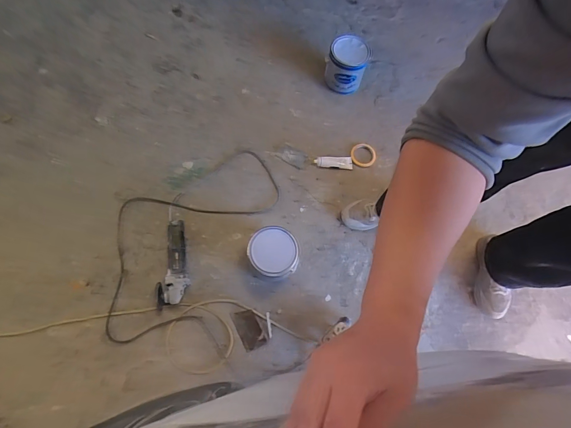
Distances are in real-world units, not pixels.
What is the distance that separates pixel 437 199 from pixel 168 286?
0.898 metres

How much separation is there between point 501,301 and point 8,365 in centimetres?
160.6

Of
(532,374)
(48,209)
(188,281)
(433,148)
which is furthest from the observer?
(48,209)

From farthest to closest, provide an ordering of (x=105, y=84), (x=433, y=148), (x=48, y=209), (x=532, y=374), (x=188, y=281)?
(x=105, y=84), (x=48, y=209), (x=188, y=281), (x=532, y=374), (x=433, y=148)

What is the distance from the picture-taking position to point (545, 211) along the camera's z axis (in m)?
1.187

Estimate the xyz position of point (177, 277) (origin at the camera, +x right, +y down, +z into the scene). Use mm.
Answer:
(-347, 203, 1009)

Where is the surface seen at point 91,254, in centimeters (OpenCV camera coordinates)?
(-67.2, 13.8, 108.5)

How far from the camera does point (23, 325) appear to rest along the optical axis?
3.319 feet

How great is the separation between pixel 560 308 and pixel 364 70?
1135 mm

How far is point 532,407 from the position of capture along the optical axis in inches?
11.64

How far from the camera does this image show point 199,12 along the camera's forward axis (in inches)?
55.87

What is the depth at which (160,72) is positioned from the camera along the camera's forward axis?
1.341 m

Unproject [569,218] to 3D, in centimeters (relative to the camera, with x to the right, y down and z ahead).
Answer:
(70.1, 1.2, 77.4)

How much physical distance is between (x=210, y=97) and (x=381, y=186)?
0.787 meters

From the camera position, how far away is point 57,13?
1436 millimetres

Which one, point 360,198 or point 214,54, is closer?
point 360,198

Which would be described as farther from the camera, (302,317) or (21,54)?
(21,54)

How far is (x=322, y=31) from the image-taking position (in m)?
1.378

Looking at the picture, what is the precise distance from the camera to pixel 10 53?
131.1 cm

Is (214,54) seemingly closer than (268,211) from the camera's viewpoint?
No

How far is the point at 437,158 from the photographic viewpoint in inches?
12.81

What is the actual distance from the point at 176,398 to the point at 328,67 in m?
1.242

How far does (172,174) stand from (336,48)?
78.8 cm
